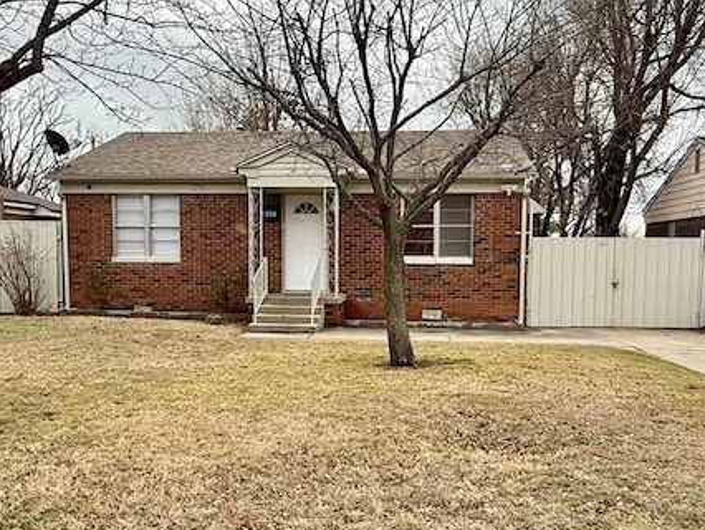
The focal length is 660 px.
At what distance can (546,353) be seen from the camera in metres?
9.27

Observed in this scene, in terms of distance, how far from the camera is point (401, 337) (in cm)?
808

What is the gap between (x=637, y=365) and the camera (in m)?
8.39

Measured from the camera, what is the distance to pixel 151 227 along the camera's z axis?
561 inches

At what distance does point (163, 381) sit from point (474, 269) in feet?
25.4

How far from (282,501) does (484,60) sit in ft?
22.0

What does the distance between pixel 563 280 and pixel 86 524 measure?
11743 millimetres

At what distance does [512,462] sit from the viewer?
14.1ft

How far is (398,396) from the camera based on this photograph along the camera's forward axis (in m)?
6.30

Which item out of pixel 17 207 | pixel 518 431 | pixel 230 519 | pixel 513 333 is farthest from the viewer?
pixel 17 207

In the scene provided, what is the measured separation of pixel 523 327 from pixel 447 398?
7.51 meters

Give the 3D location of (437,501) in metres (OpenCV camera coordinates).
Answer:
(0.48, 1.33, 3.65)

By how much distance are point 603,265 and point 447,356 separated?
6.29 m

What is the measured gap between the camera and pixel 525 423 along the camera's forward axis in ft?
17.3

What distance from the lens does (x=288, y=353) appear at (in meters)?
9.15

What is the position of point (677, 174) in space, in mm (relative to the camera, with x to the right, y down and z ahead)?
(9035, -2484, 18455)

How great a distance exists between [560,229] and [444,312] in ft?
37.6

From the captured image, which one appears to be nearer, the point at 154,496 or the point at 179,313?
the point at 154,496

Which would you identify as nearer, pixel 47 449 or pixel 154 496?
pixel 154 496

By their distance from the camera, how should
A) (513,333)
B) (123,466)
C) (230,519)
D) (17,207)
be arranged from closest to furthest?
(230,519), (123,466), (513,333), (17,207)

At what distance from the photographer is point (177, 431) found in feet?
16.7

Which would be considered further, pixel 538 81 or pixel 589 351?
pixel 589 351

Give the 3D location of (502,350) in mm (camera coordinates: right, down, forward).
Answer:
(2194, 1252, 9599)
